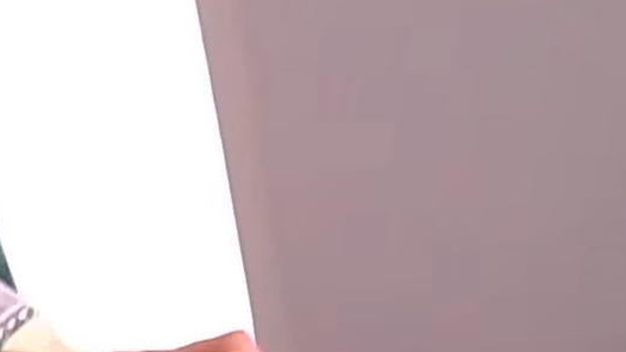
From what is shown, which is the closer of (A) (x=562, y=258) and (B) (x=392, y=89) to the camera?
(A) (x=562, y=258)

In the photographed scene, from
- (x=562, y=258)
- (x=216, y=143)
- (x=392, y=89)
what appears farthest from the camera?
(x=392, y=89)

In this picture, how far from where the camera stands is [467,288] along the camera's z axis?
201.0 centimetres

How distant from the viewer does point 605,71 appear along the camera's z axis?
5.106ft

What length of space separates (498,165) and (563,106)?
8.70 inches

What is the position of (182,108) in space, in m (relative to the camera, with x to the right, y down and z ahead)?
(-0.068, -0.035, 0.474)

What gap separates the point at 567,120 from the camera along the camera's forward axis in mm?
1685

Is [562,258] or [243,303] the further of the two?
[562,258]

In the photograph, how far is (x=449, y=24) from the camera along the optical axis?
182.4 centimetres

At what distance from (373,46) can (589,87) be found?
522 millimetres

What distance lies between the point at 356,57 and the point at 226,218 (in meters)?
1.512

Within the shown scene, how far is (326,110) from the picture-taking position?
2062 mm

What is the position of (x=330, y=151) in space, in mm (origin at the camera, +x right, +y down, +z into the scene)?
(42, -57, 2127)

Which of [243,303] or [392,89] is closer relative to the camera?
[243,303]

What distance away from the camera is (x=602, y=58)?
1.555 metres

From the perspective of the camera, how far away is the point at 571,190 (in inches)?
67.50

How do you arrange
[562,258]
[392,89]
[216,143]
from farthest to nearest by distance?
[392,89]
[562,258]
[216,143]

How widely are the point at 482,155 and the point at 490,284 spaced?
29.9 cm

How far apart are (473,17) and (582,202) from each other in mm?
424

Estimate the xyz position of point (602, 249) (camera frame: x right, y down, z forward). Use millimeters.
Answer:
(554, 140, 1691)

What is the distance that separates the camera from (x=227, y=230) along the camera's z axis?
51.5cm

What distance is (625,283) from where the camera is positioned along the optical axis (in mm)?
1644

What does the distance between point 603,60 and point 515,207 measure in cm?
40.5
